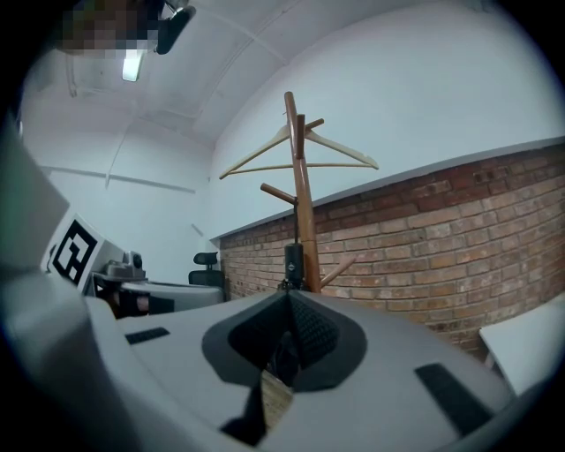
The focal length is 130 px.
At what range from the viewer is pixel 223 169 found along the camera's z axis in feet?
4.97

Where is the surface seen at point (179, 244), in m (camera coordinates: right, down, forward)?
(-1.352, 0.270, 1.441)

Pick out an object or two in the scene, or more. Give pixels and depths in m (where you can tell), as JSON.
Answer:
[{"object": "wooden hanger", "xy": [300, 149]}, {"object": "umbrella", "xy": [292, 262], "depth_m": 0.213}]

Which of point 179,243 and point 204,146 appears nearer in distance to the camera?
point 179,243

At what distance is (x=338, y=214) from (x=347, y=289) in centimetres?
37.7

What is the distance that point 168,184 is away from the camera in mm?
1447

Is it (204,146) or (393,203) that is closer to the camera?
(393,203)

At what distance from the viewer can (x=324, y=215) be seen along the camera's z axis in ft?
2.33

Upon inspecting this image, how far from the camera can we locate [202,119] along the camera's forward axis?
5.060 ft

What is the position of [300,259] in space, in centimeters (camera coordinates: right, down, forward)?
(2.5, 5.8, 21.5)

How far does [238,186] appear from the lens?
3.828 ft

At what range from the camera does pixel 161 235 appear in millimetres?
1299

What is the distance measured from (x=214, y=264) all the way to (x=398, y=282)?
175.8 cm

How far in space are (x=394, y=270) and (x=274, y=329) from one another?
61.0 centimetres

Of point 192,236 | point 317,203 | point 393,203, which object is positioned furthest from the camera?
point 192,236

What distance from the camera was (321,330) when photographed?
60 millimetres

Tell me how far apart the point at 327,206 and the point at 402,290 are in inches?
21.23

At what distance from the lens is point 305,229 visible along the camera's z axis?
258 mm
